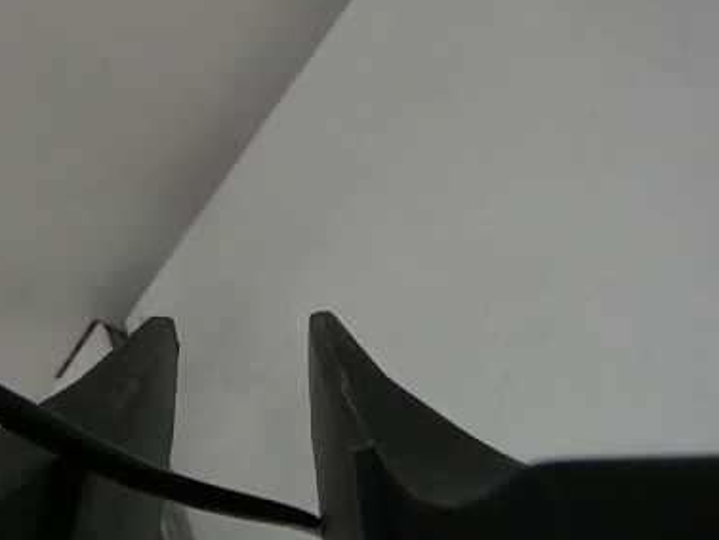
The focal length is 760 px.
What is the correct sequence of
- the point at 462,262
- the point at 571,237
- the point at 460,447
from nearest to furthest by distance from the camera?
the point at 460,447
the point at 571,237
the point at 462,262

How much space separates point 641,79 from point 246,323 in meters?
0.37

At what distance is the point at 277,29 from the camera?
2.866 ft

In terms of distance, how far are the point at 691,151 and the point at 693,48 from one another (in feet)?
0.24

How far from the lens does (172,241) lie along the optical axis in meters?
0.92

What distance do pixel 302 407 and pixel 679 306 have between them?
0.27m

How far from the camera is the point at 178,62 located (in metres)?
0.83

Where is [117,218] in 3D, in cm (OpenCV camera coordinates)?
(-29.0, -6.1, 87.5)

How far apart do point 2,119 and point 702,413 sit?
70.8 centimetres

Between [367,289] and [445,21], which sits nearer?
[367,289]

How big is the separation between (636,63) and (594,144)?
58 millimetres

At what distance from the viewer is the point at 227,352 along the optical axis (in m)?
0.67

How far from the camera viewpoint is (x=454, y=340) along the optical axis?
1.603ft

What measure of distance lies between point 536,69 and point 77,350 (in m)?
0.66

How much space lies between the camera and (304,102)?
77.7 centimetres

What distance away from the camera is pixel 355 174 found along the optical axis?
649 mm

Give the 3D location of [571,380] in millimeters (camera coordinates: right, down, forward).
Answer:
(111, 58, 419)

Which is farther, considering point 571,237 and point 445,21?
point 445,21

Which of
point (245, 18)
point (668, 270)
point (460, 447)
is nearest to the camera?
point (460, 447)

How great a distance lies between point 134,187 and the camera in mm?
869

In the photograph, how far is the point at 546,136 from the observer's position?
0.51m

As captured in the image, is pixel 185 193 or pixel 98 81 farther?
pixel 185 193

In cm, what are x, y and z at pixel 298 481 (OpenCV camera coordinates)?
(-4.3, 14.6, 52.9)
